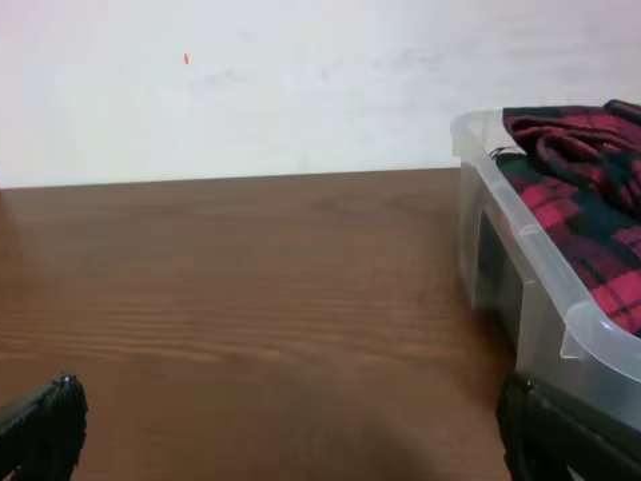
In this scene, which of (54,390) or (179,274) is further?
(179,274)

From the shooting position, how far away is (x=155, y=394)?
29.7 centimetres

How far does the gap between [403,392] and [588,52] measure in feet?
1.57

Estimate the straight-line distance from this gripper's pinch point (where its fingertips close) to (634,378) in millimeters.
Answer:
120

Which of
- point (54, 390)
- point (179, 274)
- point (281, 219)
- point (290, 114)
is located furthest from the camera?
point (290, 114)

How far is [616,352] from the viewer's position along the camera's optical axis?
0.490ft

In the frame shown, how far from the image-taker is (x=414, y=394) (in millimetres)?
296

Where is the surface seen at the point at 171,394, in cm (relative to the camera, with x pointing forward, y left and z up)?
(29.7, 10.6, -10.9)

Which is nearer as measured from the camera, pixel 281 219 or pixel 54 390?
pixel 54 390

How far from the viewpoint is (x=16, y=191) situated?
2.058 ft

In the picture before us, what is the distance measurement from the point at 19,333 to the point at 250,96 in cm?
38.2

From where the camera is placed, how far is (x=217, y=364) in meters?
0.32

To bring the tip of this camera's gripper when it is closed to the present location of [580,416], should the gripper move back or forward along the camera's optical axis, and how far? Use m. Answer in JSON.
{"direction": "back", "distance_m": 0.020}

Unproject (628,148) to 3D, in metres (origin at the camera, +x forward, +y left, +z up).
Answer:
(0.280, -0.187, 0.056)

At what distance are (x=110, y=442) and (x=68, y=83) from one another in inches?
19.50

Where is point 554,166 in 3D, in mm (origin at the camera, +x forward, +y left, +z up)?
(283, -145, 46)

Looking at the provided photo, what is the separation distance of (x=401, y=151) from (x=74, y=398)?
56.2cm

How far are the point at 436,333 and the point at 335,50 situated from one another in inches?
14.45

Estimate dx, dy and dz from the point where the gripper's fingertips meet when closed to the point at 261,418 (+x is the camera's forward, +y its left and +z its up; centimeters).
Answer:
(18.6, 3.0, -8.3)

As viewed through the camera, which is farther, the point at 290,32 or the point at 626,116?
the point at 290,32

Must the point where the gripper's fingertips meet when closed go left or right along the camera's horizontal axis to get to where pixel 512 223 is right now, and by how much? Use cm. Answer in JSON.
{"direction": "right", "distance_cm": 10.3}

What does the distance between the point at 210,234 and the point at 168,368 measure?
0.651ft

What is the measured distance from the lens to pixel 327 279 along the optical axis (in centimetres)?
40.8

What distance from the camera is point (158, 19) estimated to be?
51.6cm

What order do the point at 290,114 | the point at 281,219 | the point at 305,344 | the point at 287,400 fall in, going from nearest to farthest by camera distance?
the point at 287,400, the point at 305,344, the point at 281,219, the point at 290,114

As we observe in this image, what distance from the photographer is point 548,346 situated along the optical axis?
0.21m

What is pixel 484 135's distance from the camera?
0.34m
